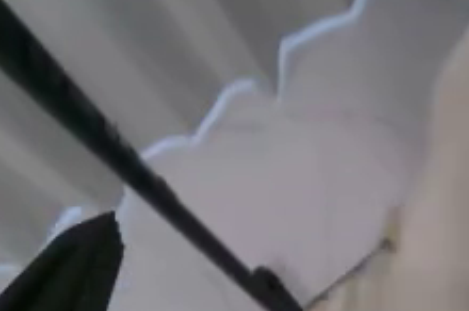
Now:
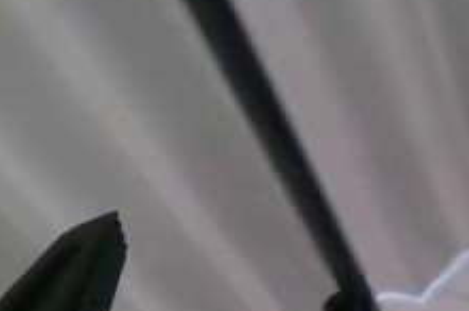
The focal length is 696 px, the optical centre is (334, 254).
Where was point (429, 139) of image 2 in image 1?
out of view
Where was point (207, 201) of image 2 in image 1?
out of view
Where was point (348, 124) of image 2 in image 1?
out of view
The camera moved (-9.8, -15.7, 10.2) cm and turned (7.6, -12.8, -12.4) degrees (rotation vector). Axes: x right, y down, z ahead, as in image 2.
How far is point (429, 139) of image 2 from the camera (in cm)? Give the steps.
In image 1: out of view, so can't triangulate
Depth by eye ~ 117.9 cm
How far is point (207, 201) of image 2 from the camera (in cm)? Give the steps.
In image 1: out of view, so can't triangulate
Depth by eye ~ 111.8 cm
